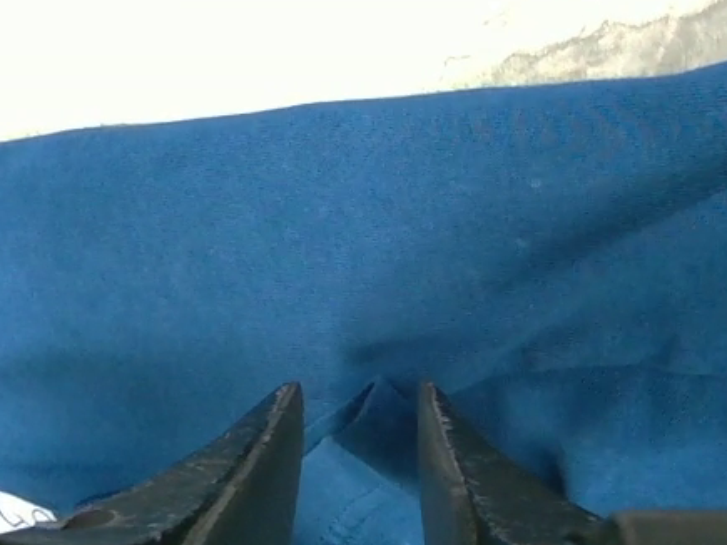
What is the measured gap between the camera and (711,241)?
0.128m

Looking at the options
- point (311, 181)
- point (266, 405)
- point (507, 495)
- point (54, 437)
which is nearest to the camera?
point (507, 495)

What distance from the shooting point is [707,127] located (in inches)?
4.70

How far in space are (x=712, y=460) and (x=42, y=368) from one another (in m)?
0.183

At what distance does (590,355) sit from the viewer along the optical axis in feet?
0.484

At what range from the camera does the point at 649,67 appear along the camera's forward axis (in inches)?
5.57

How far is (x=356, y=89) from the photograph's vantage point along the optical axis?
15.9cm

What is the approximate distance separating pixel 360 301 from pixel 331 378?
0.080ft

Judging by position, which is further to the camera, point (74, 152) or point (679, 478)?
point (74, 152)

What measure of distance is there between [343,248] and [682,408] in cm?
8.5

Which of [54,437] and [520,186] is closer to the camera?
[520,186]

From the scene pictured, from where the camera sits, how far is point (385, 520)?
166mm

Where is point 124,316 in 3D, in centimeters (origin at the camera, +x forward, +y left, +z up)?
(17.9, 6.5, -1.2)

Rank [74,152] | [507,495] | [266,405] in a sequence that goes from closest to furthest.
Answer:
[507,495]
[266,405]
[74,152]

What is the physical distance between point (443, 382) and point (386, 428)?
19 mm

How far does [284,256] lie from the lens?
15.9 cm

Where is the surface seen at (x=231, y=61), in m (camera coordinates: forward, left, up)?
(0.166, 0.032, 0.052)

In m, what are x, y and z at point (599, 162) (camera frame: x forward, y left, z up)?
(0.127, -0.045, 0.021)

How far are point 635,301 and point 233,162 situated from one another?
0.316 feet

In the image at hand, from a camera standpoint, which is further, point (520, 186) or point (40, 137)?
point (40, 137)

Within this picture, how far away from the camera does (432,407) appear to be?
0.414ft

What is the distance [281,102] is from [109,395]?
0.319 feet

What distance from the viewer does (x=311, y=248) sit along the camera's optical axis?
0.510 ft
